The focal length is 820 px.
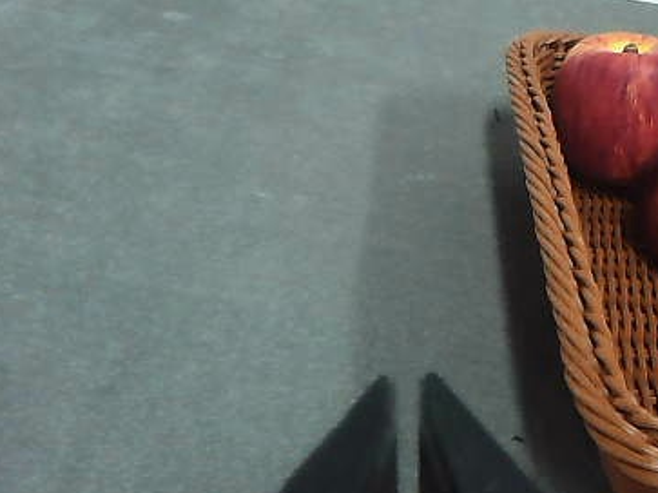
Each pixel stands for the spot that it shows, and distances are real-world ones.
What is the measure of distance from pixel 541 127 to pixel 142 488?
202mm

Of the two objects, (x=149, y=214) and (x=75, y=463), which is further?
(x=149, y=214)

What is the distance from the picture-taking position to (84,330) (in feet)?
0.96

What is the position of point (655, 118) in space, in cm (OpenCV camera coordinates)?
(14.5, -5.7, 35.2)

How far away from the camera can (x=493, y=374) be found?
0.29 meters

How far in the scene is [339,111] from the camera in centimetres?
44.9

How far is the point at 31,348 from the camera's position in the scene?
0.28 meters

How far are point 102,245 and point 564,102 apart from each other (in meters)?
0.21

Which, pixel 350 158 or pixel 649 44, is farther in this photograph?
pixel 350 158

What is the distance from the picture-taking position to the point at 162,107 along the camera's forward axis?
0.43 metres

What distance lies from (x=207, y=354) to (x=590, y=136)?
20.0cm

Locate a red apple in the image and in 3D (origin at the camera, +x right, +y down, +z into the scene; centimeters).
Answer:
[626, 104], at (13.1, -6.3, 35.2)

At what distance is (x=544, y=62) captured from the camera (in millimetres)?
403

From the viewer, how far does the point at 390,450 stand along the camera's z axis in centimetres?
10.4

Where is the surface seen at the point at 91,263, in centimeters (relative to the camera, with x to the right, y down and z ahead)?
(-8.9, 0.6, 32.3)

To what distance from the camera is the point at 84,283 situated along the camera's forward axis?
31.4cm

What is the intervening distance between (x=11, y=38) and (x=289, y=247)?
0.765 ft

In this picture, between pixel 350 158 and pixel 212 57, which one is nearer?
pixel 350 158
